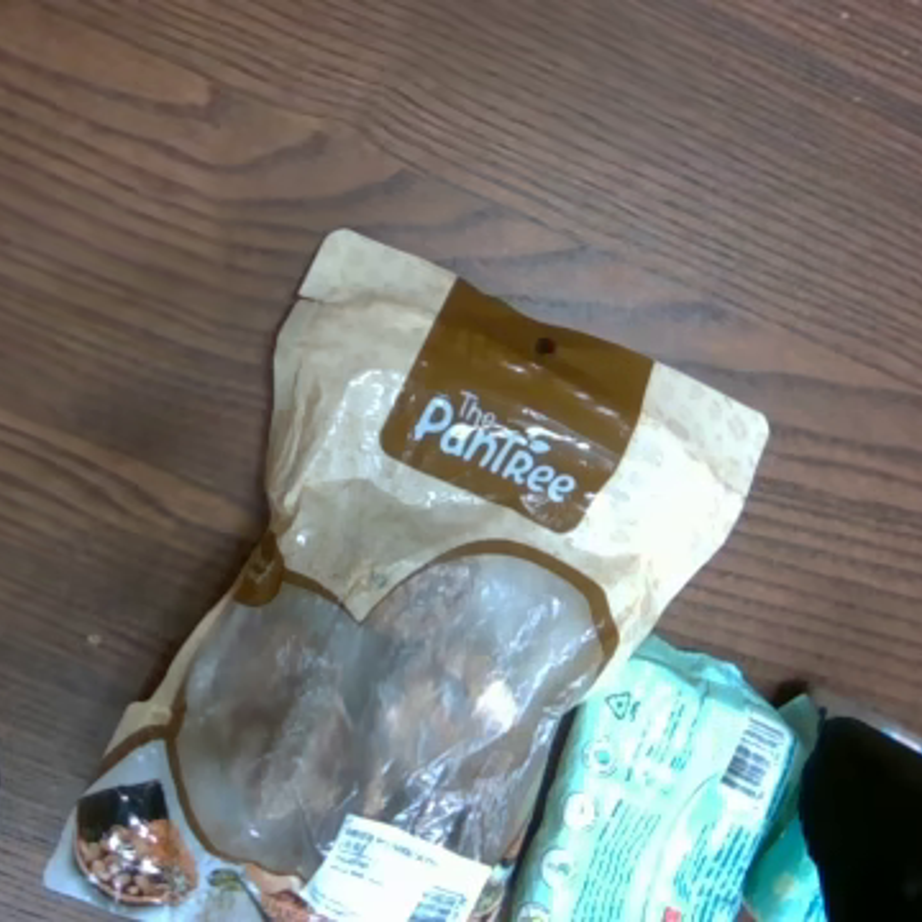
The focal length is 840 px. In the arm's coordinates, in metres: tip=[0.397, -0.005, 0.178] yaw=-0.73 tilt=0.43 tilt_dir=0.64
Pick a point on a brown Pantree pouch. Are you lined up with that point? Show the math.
Brown Pantree pouch: at (513, 472)
Spot straight below the gripper: (335, 560)
Error right in the image: about 0.054 m
Error up in the image: about 0.025 m
Image right, in the arm's axes = (cos(yaw), sin(yaw)) = (cos(-0.73), sin(-0.73)) = (0.745, -0.667)
Image up, in the arm's axes = (-sin(yaw), cos(yaw)) = (0.667, 0.745)
Move = error right * image right + error up * image up = 0.054 * (0.745, -0.667) + 0.025 * (0.667, 0.745) = (0.057, -0.017) m
Goal = tip + move = (0.397, -0.005) + (0.057, -0.017) = (0.454, -0.022) m
Length of the move = sqrt(0.057^2 + (-0.017)^2) = 0.059 m
Lined up (within 0.02 m)? 0.059 >= 0.02, so no
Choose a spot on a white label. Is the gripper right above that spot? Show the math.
White label: at (393, 879)
Spot straight below the gripper: (335, 560)
Error right in the image: about 0.018 m
Error up in the image: about -0.097 m
Image right, in the arm's axes = (cos(yaw), sin(yaw)) = (cos(-0.73), sin(-0.73)) = (0.745, -0.667)
Image up, in the arm's axes = (-sin(yaw), cos(yaw)) = (0.667, 0.745)
Move = error right * image right + error up * image up = 0.018 * (0.745, -0.667) + (-0.097) * (0.667, 0.745) = (-0.051, -0.084) m
Goal = tip + move = (0.397, -0.005) + (-0.051, -0.084) = (0.346, -0.089) m
Length of the move = sqrt((-0.051)^2 + (-0.084)^2) = 0.098 m
Lined up (within 0.02 m)? 0.098 >= 0.02, so no
